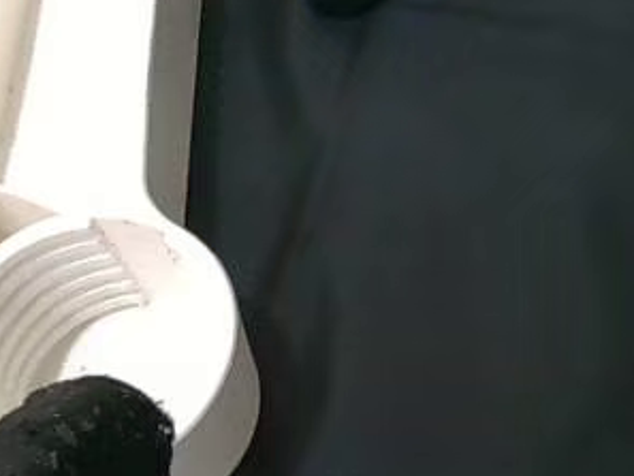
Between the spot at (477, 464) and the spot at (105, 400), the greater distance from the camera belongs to the spot at (477, 464).
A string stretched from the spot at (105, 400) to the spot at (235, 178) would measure 20 cm.
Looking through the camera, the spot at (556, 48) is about 31 cm away.
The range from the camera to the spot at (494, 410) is 24 cm.
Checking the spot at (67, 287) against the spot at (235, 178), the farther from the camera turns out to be the spot at (235, 178).
